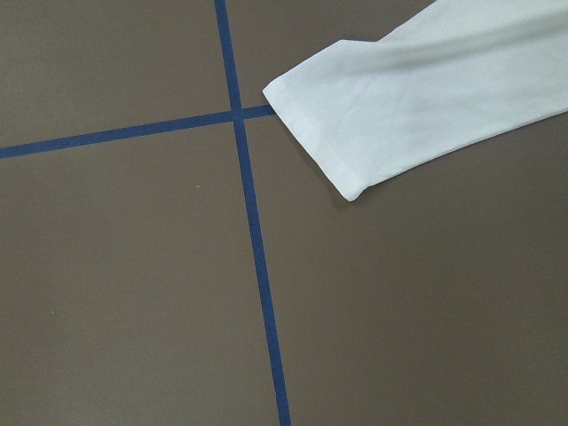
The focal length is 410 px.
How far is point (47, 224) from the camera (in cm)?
38.1
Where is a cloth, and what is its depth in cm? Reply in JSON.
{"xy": [474, 70], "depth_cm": 37.6}
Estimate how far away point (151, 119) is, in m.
0.380
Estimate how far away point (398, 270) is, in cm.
37.6
